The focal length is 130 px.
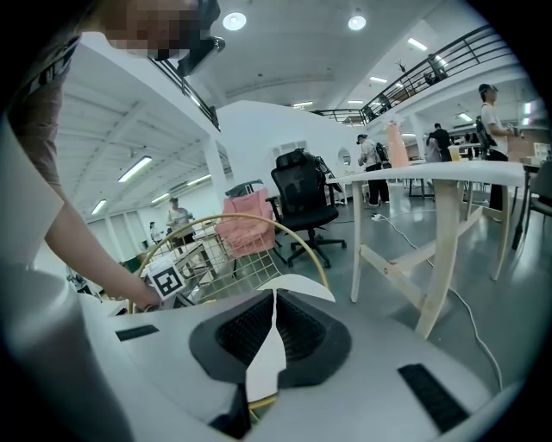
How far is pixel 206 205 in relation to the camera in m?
4.876

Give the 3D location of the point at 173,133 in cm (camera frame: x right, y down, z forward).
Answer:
(-209.7, -182.5, 190.1)

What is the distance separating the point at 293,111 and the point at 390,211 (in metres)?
3.428

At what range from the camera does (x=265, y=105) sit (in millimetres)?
2855

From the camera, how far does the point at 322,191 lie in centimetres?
148.8

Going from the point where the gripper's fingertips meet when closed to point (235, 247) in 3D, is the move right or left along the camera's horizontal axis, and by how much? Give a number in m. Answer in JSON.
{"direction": "left", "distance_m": 0.420}

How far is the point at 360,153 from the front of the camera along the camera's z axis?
10.856 ft

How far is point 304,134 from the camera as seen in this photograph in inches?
120.18

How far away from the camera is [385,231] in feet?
4.476

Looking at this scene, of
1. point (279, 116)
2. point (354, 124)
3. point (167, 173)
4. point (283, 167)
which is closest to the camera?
point (283, 167)

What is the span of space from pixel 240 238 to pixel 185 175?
184.79 inches

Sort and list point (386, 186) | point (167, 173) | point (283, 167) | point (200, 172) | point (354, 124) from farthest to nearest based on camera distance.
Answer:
1. point (354, 124)
2. point (200, 172)
3. point (167, 173)
4. point (386, 186)
5. point (283, 167)

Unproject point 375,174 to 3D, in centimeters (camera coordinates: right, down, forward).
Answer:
(19.4, -9.7, 21.4)

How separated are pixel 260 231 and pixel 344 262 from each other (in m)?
0.853

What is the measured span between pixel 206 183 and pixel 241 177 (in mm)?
2394

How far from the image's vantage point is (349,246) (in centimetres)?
133.5

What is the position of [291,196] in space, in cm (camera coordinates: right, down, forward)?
(16.3, -31.0, 146.0)

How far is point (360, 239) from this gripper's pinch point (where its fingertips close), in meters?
0.536

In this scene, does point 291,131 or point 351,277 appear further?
point 291,131

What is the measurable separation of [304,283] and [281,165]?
137.8 cm

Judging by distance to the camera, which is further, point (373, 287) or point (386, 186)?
point (386, 186)

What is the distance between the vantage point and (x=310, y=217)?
110.9 centimetres

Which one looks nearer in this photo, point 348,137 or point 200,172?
point 348,137

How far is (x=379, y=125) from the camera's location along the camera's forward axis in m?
3.825

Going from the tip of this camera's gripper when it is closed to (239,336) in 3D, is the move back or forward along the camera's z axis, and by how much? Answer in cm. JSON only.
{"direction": "back", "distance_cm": 3.2}

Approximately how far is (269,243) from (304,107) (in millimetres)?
8699

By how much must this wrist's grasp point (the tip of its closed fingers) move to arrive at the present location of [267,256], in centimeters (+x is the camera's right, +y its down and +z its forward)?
(-11.9, 37.2, 153.1)
